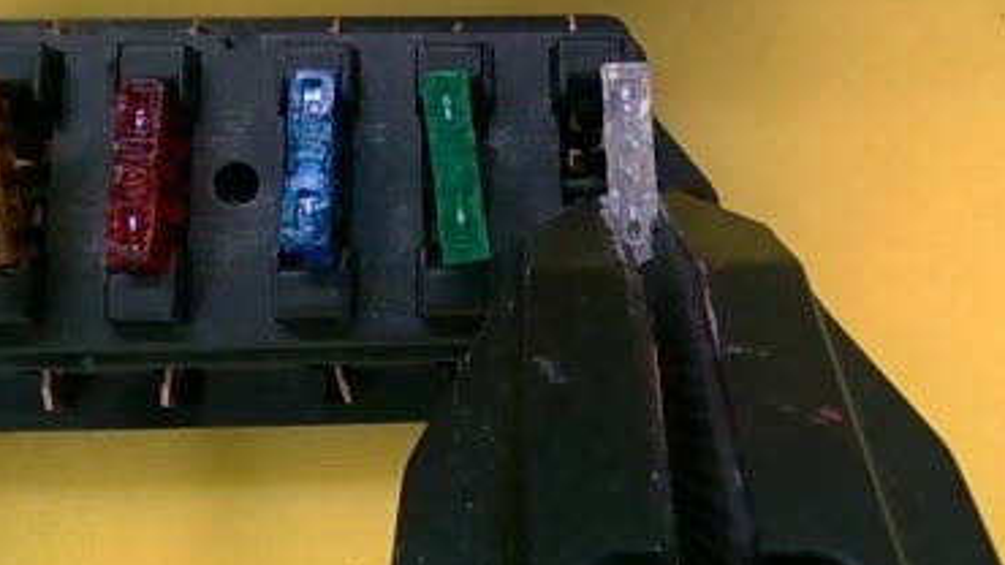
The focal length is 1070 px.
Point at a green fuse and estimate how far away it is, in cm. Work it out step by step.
Pixel: (449, 129)
Opposite edges: (444, 71), (466, 262)
Span in the image = sqrt((466 - 444)^2 + (262 - 71)^2) = 192 px
Actual span: about 2.0 cm
Distance = focal length * actual span / span in the image = 1070 * 2.0 / 192 = 11.1 cm
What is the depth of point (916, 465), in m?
0.065
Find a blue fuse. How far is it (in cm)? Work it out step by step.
Pixel: (311, 90)
Opposite edges: (308, 267), (316, 69)
Span in the image = sqrt((316 - 308)^2 + (267 - 69)^2) = 198 px
Actual span: about 2.0 cm
Distance = focal length * actual span / span in the image = 1070 * 2.0 / 198 = 10.8 cm
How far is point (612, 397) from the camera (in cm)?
6.6
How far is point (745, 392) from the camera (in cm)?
6.7
